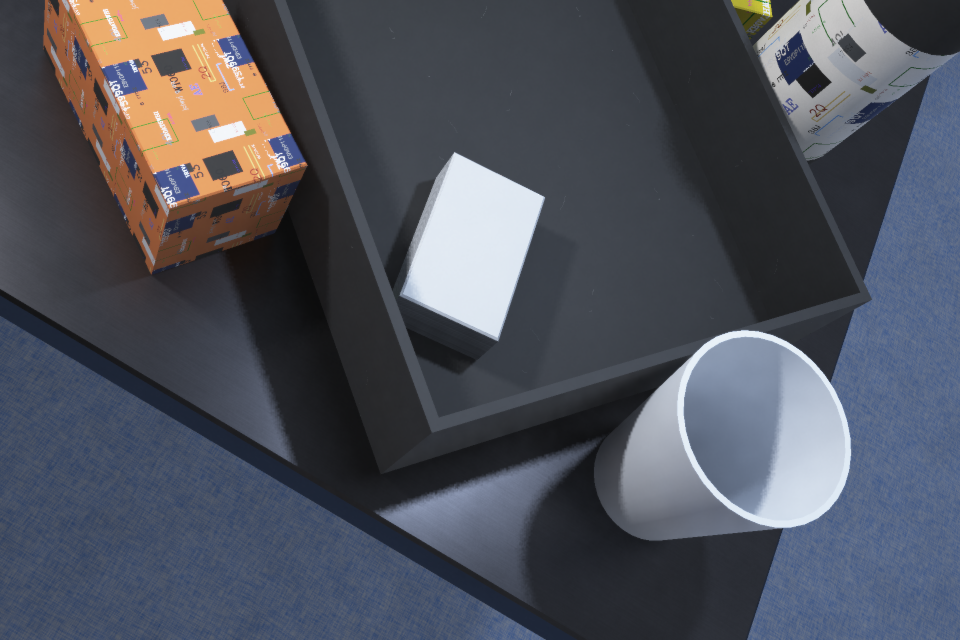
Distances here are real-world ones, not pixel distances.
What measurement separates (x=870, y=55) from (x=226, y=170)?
12.76 inches

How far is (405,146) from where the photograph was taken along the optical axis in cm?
59.7

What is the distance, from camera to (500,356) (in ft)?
1.878

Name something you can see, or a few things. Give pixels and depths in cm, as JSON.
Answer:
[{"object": "box", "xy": [175, 122], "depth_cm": 47.5}]

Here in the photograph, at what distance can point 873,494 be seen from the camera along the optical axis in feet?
5.179

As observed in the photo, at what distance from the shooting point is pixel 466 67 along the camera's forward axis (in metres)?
0.630

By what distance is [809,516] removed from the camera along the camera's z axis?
18.95 inches

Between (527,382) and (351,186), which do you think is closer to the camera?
(351,186)

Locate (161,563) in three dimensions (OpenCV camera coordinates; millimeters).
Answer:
(-342, 261, 1197)

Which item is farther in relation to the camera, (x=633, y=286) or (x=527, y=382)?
(x=633, y=286)

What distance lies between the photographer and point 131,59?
1.567ft

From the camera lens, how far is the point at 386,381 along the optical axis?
1.629 feet

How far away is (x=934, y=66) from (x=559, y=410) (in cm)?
25.9

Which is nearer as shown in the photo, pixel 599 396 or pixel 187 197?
pixel 187 197

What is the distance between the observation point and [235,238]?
533mm

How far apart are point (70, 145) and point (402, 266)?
0.555 ft

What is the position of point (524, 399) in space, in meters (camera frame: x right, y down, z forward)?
(0.019, 0.035, 0.486)

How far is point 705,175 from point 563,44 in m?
0.115
